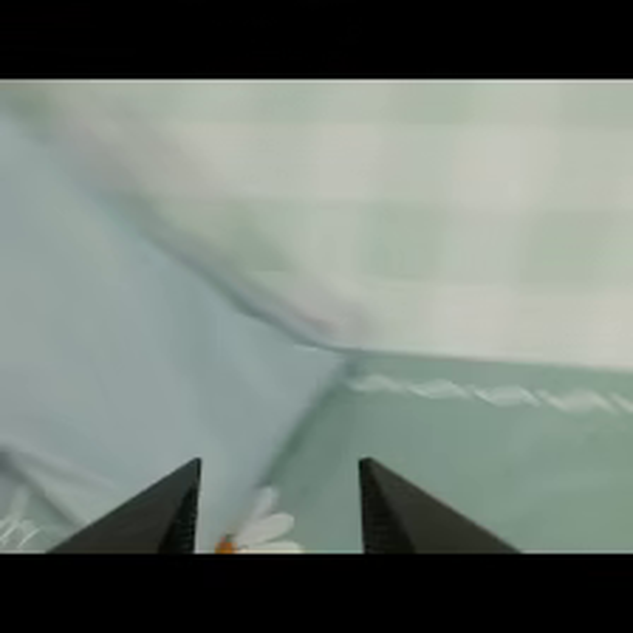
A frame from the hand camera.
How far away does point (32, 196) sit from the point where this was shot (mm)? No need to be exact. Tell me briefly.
Looks like 402 mm.
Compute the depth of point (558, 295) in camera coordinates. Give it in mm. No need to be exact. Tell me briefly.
Maybe 327 mm.
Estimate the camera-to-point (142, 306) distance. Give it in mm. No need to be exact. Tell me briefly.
Depth: 397 mm.
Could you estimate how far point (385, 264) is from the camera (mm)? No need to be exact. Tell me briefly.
The camera is 350 mm from point (385, 264).
